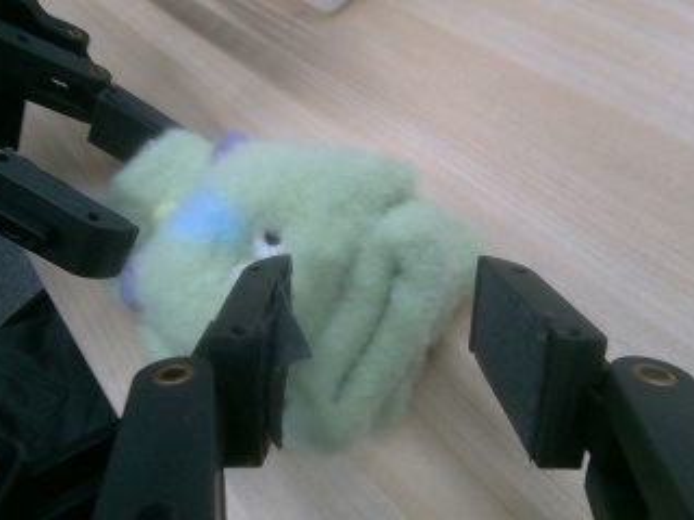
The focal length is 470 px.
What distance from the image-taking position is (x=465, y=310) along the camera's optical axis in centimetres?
13.4

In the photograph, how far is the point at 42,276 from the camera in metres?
0.19

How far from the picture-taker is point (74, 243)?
12.8cm

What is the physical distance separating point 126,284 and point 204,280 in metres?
0.05

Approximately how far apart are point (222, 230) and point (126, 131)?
8.4cm

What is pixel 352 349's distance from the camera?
0.357 feet

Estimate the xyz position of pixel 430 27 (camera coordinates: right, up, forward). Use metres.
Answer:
(0.034, 0.096, 0.194)

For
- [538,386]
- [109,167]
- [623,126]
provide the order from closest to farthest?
[538,386] < [623,126] < [109,167]

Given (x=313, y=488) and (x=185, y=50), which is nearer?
(x=313, y=488)

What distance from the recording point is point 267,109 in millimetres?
200

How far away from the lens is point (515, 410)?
78 millimetres

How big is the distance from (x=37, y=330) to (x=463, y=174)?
308 millimetres

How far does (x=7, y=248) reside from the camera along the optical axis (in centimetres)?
110.6

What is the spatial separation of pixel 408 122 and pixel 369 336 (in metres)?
0.10

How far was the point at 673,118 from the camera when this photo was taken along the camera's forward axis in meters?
0.15

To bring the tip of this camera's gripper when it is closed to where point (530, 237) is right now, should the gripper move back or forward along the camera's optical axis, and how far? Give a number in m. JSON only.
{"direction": "forward", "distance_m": 0.033}

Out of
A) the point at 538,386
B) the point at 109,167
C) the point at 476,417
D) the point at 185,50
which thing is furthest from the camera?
the point at 185,50

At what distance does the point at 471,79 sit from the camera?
0.18 meters

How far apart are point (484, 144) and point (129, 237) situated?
119 millimetres

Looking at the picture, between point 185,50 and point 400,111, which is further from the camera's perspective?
point 185,50

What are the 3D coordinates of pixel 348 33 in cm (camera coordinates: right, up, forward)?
(0.0, 9.9, 20.5)

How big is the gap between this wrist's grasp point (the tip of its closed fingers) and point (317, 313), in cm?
1.7

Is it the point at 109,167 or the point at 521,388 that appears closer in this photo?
the point at 521,388

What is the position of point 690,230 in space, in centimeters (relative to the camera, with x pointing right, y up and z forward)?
(9.7, 0.8, 13.4)

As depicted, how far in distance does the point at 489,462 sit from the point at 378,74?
5.78 inches

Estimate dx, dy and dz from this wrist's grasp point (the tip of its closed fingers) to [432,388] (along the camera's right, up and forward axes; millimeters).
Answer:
(17, -30, 22)

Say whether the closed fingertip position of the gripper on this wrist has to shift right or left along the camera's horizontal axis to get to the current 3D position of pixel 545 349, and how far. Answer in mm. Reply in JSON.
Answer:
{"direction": "right", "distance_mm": 22}
